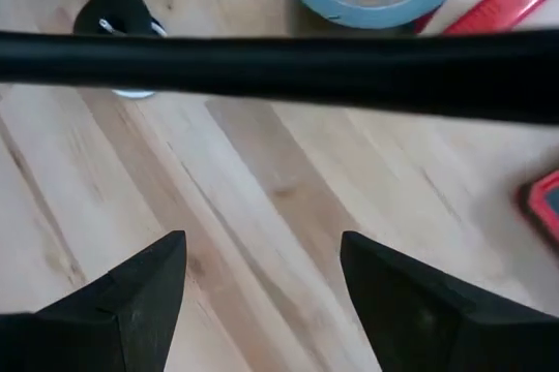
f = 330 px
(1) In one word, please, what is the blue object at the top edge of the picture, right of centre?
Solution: Tape
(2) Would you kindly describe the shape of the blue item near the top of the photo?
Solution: Round, like a ring
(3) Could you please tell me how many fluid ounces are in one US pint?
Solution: 16 fluid ounces
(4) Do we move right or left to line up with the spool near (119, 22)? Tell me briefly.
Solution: Left.
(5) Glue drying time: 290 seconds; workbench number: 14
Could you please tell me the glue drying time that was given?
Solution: 290 seconds
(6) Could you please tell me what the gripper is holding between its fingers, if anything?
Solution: Nothing
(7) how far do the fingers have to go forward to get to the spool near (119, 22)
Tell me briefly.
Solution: 0.189 m more.
